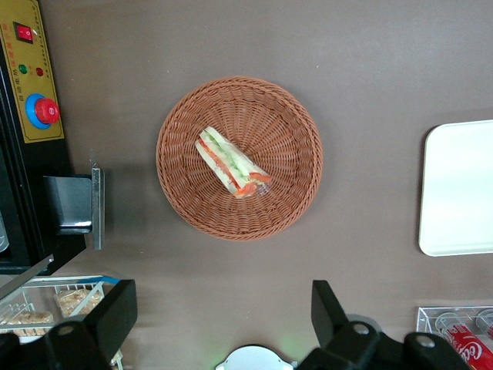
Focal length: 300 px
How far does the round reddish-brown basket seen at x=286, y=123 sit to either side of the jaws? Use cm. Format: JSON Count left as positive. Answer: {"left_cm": -8.4}
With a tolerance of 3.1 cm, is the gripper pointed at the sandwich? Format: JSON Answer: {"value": false}
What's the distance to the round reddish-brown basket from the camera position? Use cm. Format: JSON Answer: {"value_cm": 54.0}
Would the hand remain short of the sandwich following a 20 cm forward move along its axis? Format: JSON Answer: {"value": true}
